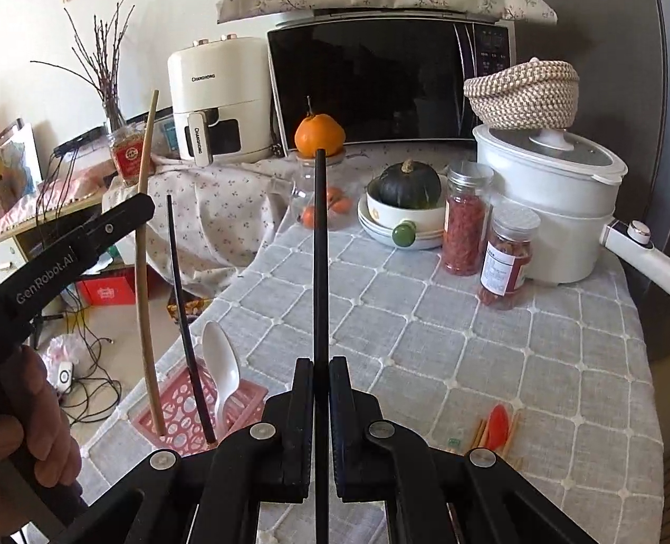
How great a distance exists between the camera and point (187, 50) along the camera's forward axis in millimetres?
510

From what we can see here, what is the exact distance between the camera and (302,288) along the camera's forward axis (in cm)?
44.1

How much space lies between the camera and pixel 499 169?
0.350 meters

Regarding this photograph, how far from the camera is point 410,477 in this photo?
0.201 ft

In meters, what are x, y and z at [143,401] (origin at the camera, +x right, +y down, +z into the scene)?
(-0.218, 0.147, 0.303)

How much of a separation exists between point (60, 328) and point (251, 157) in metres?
0.971

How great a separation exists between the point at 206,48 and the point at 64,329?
104.8cm

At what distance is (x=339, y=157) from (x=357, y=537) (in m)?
0.508

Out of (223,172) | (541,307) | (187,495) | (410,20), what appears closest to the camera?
(187,495)

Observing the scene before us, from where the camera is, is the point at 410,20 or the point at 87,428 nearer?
the point at 410,20

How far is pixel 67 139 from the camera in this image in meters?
0.811

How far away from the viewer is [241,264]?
2.448ft

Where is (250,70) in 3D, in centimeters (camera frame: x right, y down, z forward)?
(-17.0, -42.2, 56.8)

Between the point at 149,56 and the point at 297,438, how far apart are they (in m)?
1.082

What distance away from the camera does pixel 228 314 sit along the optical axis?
1.349ft

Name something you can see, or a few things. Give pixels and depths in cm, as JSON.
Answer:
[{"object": "grey tablecloth", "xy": [479, 335], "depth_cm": 34.1}, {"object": "basket", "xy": [173, 411], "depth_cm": 20.3}]

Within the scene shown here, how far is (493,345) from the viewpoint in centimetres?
32.7

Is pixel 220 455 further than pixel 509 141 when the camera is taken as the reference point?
No
